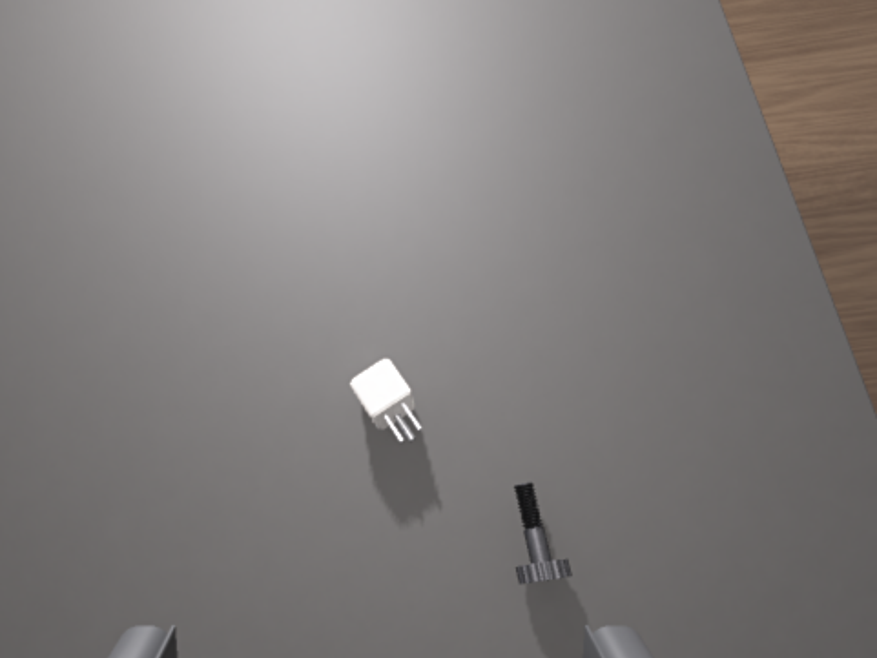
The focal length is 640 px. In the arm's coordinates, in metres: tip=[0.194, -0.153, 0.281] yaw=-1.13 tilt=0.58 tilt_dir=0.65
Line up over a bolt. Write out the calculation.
Bolt: at (536, 542)
Spot straight below the gripper: (439, 612)
Offset right in the picture: about 0.056 m
Offset up in the picture: about 0.037 m
Picture right, in the arm's axes = (cos(yaw), sin(yaw)) = (cos(-1.13), sin(-1.13)) = (0.427, -0.904)
Picture up, in the arm's axes = (-sin(yaw), cos(yaw)) = (0.904, 0.427)
Move = offset right * picture right + offset up * picture up = 0.056 * (0.427, -0.904) + 0.037 * (0.904, 0.427) = (0.057, -0.035) m
New position = tip + move = (0.194, -0.153) + (0.057, -0.035) = (0.251, -0.188) m
Length of the move = sqrt(0.057^2 + (-0.035)^2) = 0.067 m
Already lined up (within 0.02 m)? 0.067 >= 0.02, so no
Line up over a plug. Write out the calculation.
Plug: at (385, 398)
Spot straight below the gripper: (439, 612)
Offset right in the picture: about -0.024 m
Offset up in the picture: about 0.118 m
Picture right, in the arm's axes = (cos(yaw), sin(yaw)) = (cos(-1.13), sin(-1.13)) = (0.427, -0.904)
Picture up, in the arm's axes = (-sin(yaw), cos(yaw)) = (0.904, 0.427)
Move = offset right * picture right + offset up * picture up = -0.024 * (0.427, -0.904) + 0.118 * (0.904, 0.427) = (0.096, 0.072) m
New position = tip + move = (0.194, -0.153) + (0.096, 0.072) = (0.290, -0.081) m
Length of the move = sqrt(0.096^2 + 0.072^2) = 0.120 m
Already lined up (within 0.02 m)? 0.120 >= 0.02, so no
